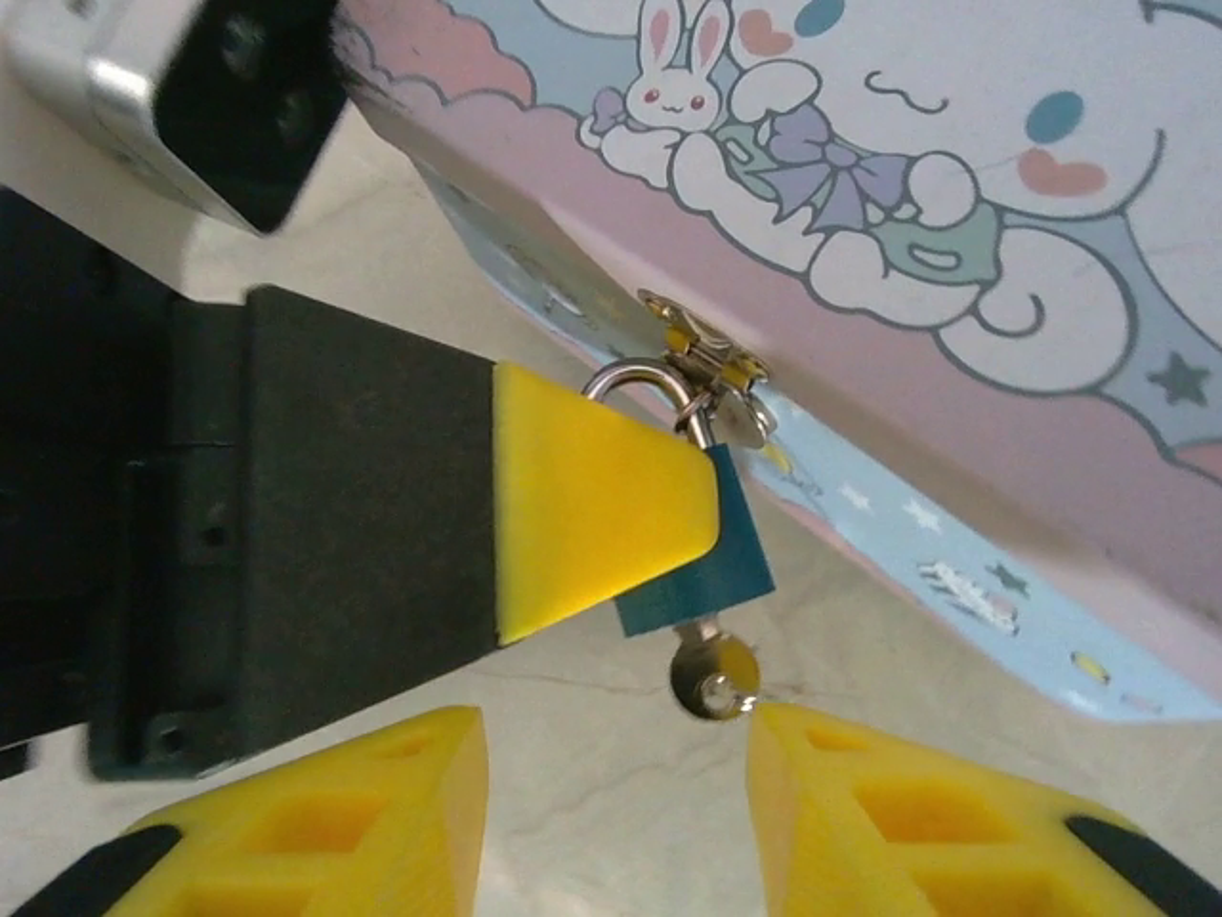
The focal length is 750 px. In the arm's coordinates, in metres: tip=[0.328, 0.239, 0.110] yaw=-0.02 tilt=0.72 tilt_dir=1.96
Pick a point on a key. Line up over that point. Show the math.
Key: at (709, 671)
Where the gripper would land: (669, 716)
Error right in the image ≈ 0.007 m
Error up in the image ≈ 0.007 m
Image right, in the arm's axes = (cos(yaw), sin(yaw)) = (cos(-0.02), sin(-0.02)) = (1.000, -0.020)
Image up, in the arm's axes = (-sin(yaw), cos(yaw)) = (0.020, 1.000)
Move = error right × image right + error up × image up = 0.007 × (1.000, -0.020) + 0.007 × (0.020, 1.000) = (0.007, 0.007) m
Target = tip + move = (0.328, 0.239) + (0.007, 0.007) = (0.335, 0.246) m
Distance to move = √(0.007² + 0.007²) = 0.010 m
Lined up already (within 0.02 m)? 0.010 < 0.02, so yes
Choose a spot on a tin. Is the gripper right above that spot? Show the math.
Tin: at (919, 191)
Where the gripper would land: (669, 716)
Error right in the image ≈ 0.041 m
Error up in the image ≈ 0.065 m
Image right, in the arm's axes = (cos(yaw), sin(yaw)) = (cos(-0.02), sin(-0.02)) = (1.000, -0.020)
Image up, in the arm's axes = (-sin(yaw), cos(yaw)) = (0.020, 1.000)
Move = error right × image right + error up × image up = 0.041 × (1.000, -0.020) + 0.065 × (0.020, 1.000) = (0.042, 0.064) m
Target = tip + move = (0.328, 0.239) + (0.042, 0.064) = (0.370, 0.303) m
Distance to move = √(0.042² + 0.064²) = 0.077 m
Lined up (within 0.02 m)? 0.077 ≥ 0.02, so no
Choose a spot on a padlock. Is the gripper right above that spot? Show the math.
Padlock: at (736, 568)
Where the gripper would land: (669, 716)
Error right in the image ≈ 0.012 m
Error up in the image ≈ 0.022 m
Image right, in the arm's axes = (cos(yaw), sin(yaw)) = (cos(-0.02), sin(-0.02)) = (1.000, -0.020)
Image up, in the arm's axes = (-sin(yaw), cos(yaw)) = (0.020, 1.000)
Move = error right × image right + error up × image up = 0.012 × (1.000, -0.020) + 0.022 × (0.020, 1.000) = (0.012, 0.022) m
Target = tip + move = (0.328, 0.239) + (0.012, 0.022) = (0.340, 0.261) m
Distance to move = √(0.012² + 0.022²) = 0.025 m
Lined up (within 0.02 m)? 0.025 ≥ 0.02, so no
